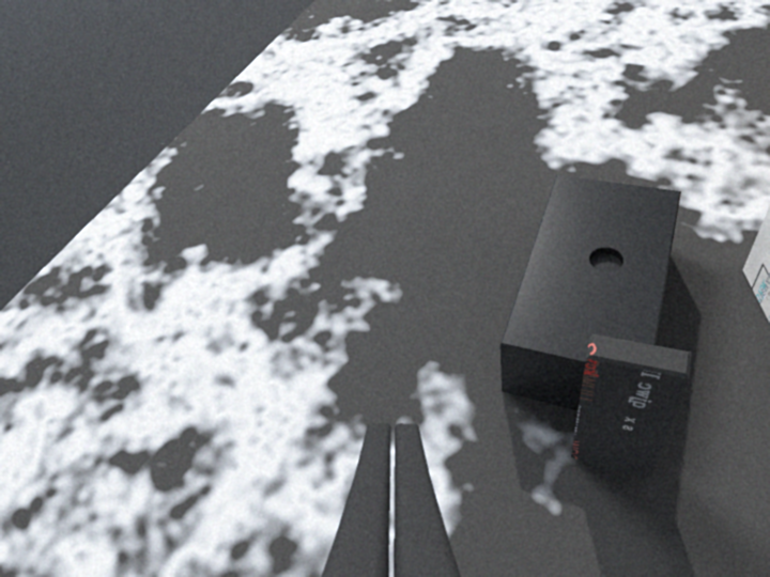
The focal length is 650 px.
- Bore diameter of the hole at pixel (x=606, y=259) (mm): 10
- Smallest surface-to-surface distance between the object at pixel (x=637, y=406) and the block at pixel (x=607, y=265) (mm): 8
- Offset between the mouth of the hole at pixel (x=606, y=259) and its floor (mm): 3
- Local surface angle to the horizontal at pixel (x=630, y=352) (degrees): 0
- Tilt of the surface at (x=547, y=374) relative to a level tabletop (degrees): 90
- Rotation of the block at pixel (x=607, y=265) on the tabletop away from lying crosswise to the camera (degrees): 69
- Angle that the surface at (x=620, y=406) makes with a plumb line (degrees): 0
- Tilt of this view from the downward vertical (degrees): 40
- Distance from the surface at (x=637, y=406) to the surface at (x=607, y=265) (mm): 58
